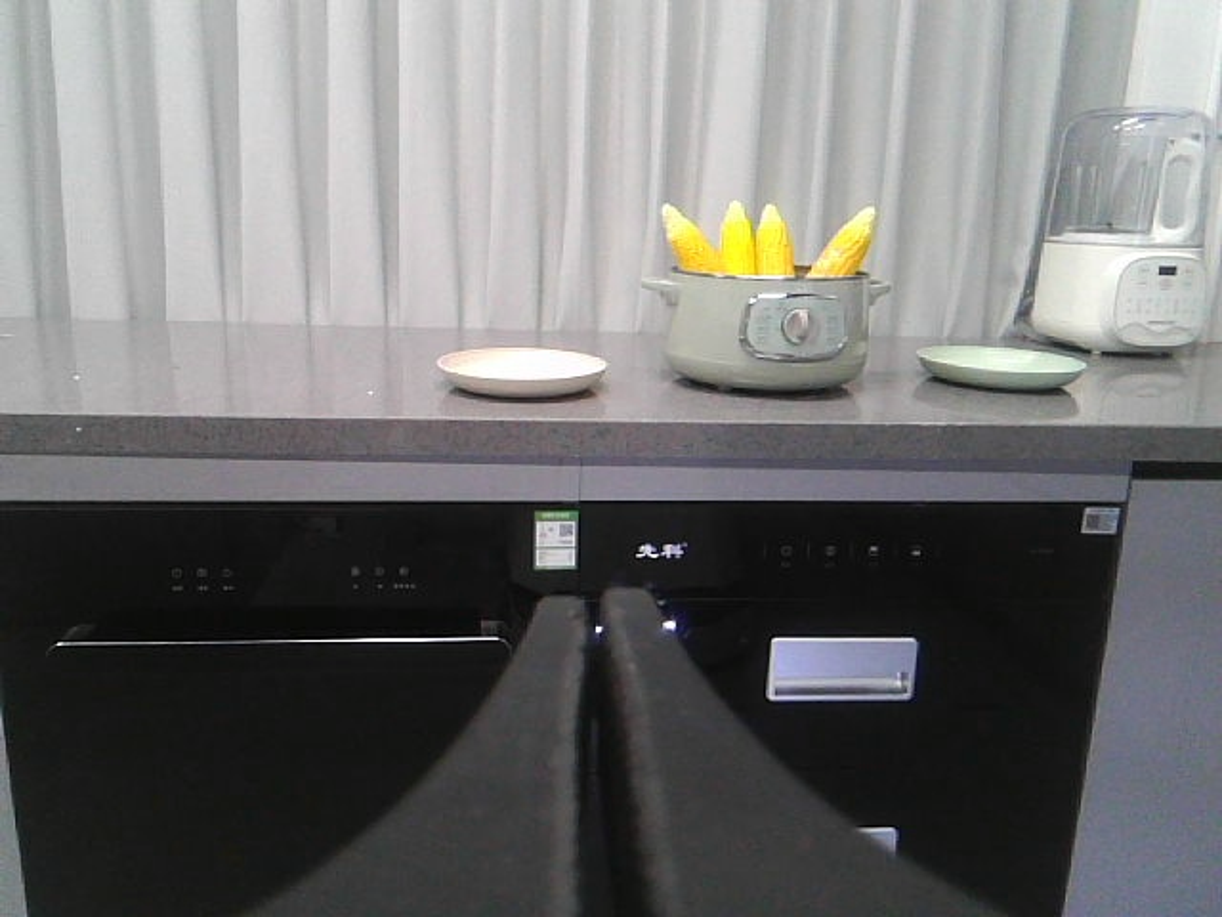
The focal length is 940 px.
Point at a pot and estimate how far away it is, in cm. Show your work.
Location: (745, 333)
Edges: (671, 327), (868, 333)
Apparent size = sqrt((868 - 671)**2 + (333 - 327)**2) = 197 px
Real size ~ 21.9 cm
Distance from the camera = focal length * real size / apparent size = 940 * 21.9 / 197 = 104.5 cm
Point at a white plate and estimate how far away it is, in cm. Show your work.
Location: (493, 371)
Edges: (442, 372), (604, 372)
Apparent size = 604 - 442 = 162 px
Real size ~ 17.6 cm
Distance from the camera = focal length * real size / apparent size = 940 * 17.6 / 162 = 102.1 cm
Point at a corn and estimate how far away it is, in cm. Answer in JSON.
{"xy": [842, 258], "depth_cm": 112.7}
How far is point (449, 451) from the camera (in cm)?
93.4
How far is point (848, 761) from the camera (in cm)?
101.5
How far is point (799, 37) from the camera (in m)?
1.475
